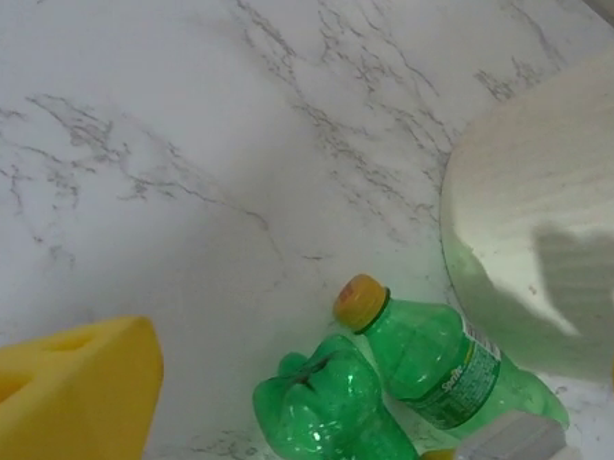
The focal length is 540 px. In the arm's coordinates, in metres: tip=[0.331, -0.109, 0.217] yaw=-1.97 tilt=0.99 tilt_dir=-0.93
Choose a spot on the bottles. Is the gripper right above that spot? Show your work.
Bottles: at (358, 437)
Where the gripper would land: (124, 336)
Error right in the picture ~ 0.103 m
Error up in the picture ~ -0.046 m
Picture right, in the arm's axes = (cos(yaw), sin(yaw)) = (cos(-1.97), sin(-1.97)) = (-0.389, -0.921)
Picture up, in the arm's axes = (-sin(yaw), cos(yaw)) = (0.921, -0.389)
Move = error right * picture right + error up * picture up = 0.103 * (-0.389, -0.921) + (-0.046) * (0.921, -0.389) = (-0.082, -0.077) m
New position = tip + move = (0.331, -0.109) + (-0.082, -0.077) = (0.249, -0.186) m
Distance to move = sqrt((-0.082)**2 + (-0.077)**2) = 0.112 m
Lined up (within 0.02 m)? 0.112 >= 0.02, so no
